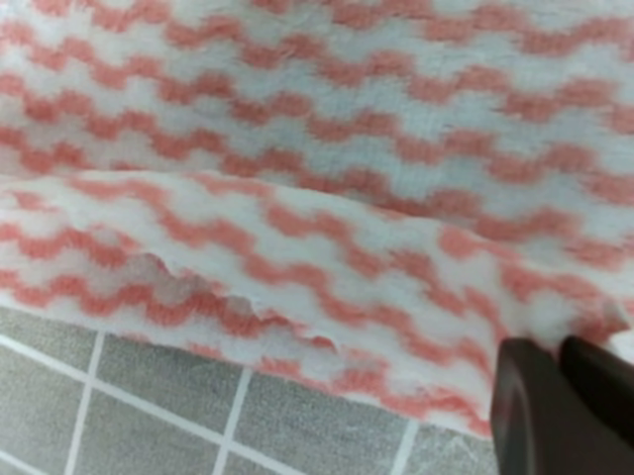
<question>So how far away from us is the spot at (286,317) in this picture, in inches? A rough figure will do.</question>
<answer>6 in</answer>
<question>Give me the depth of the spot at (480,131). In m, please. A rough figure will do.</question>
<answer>0.14 m</answer>
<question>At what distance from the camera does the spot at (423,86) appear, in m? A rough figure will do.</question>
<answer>0.15 m</answer>
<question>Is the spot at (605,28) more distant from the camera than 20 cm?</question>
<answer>no</answer>
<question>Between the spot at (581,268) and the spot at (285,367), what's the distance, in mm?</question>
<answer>76 mm</answer>
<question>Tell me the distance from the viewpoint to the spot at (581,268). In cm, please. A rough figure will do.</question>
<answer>14 cm</answer>
